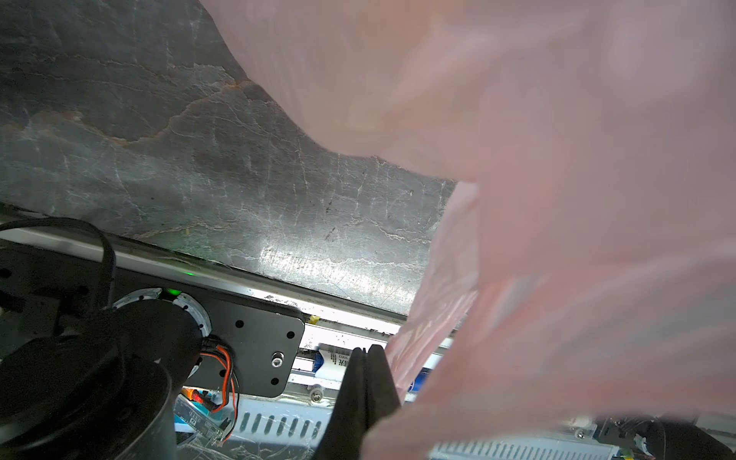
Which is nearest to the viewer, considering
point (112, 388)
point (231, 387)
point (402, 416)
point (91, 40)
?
point (402, 416)

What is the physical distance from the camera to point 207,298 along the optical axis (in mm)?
193

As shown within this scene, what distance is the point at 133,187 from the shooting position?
17.8 cm

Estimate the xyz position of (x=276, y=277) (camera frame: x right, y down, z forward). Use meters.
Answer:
(-0.074, 0.045, 0.211)

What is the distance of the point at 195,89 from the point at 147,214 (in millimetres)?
89

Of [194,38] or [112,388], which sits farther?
[194,38]

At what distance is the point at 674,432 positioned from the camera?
327 millimetres

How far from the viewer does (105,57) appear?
16.4 centimetres

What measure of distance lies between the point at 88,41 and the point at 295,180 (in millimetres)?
146

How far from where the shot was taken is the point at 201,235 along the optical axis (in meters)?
0.193

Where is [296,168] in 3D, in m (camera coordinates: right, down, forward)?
(-0.055, -0.036, 0.202)

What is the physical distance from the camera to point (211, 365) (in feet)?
0.647

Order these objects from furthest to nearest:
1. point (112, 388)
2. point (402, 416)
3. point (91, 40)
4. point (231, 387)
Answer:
point (231, 387)
point (91, 40)
point (112, 388)
point (402, 416)

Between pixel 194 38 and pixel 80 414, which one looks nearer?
pixel 80 414

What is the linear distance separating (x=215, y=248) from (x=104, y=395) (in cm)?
11.5

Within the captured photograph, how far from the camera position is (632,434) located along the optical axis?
0.351 metres

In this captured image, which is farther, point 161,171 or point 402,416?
point 161,171

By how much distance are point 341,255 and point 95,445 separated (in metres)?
0.158

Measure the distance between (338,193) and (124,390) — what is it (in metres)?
0.156

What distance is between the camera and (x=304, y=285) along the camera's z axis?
0.218m

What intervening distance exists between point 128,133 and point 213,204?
0.066 m

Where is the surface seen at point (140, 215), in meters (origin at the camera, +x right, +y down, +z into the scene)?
(-0.161, -0.002, 0.182)

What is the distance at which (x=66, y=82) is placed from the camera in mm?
161
